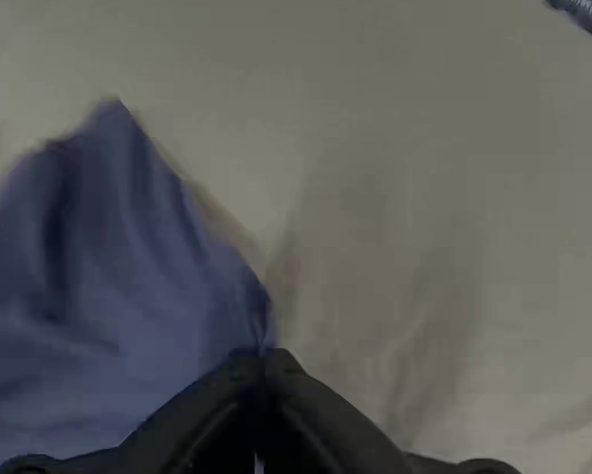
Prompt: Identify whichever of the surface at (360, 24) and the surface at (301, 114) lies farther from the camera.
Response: The surface at (360, 24).

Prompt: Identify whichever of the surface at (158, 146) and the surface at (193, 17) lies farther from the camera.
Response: The surface at (193, 17).

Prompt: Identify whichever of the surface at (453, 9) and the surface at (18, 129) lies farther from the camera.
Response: The surface at (453, 9).

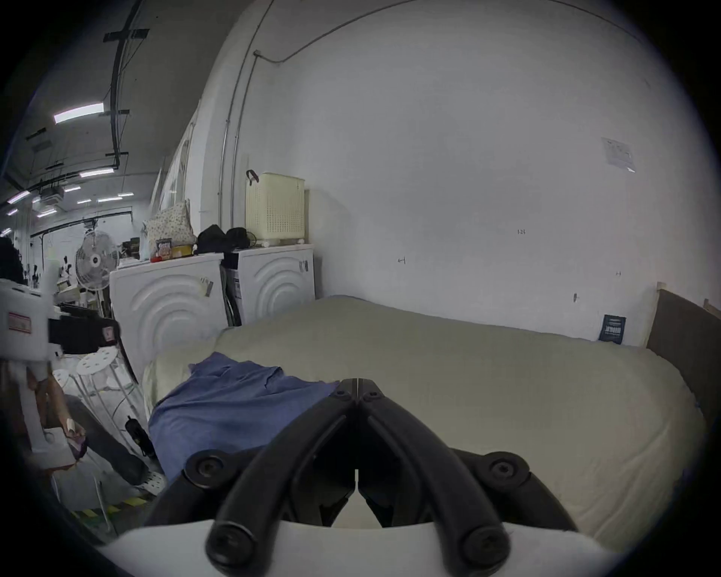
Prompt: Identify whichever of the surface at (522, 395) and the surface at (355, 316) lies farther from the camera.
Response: The surface at (355, 316).

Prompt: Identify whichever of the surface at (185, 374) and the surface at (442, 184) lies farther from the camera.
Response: The surface at (442, 184).

